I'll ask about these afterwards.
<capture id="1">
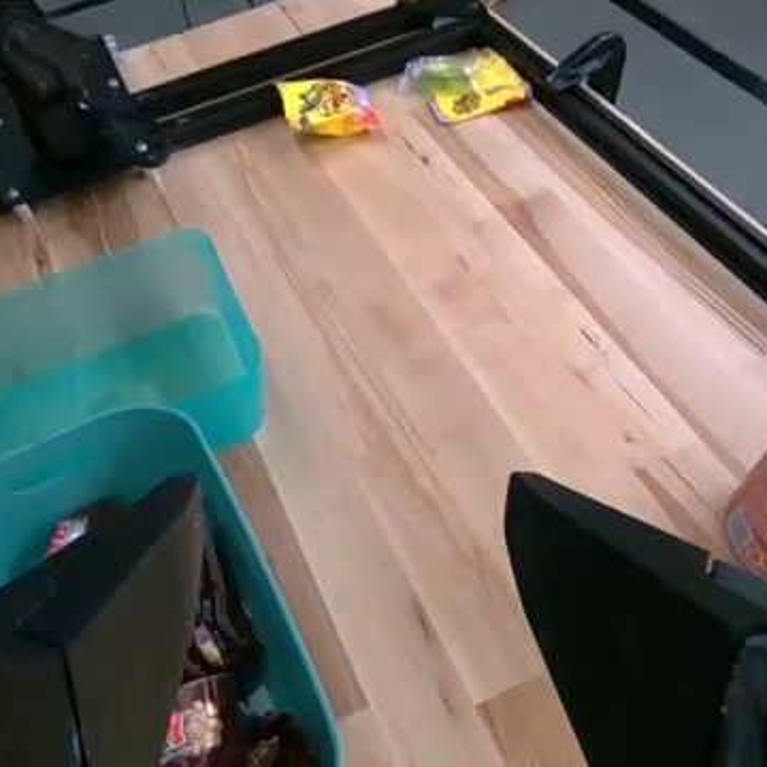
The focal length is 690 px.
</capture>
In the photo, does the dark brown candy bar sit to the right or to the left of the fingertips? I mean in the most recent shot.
left
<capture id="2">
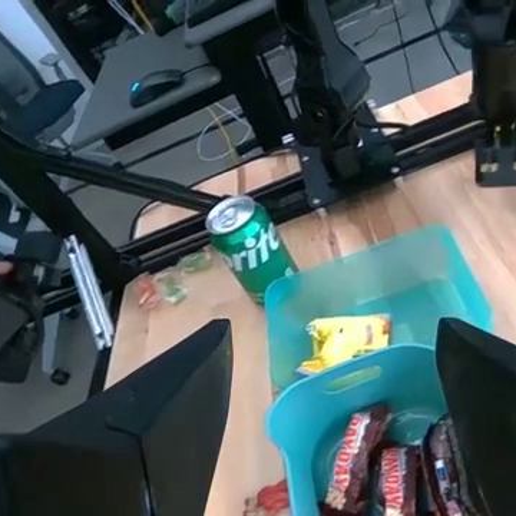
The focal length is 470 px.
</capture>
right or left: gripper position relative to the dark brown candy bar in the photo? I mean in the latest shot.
left
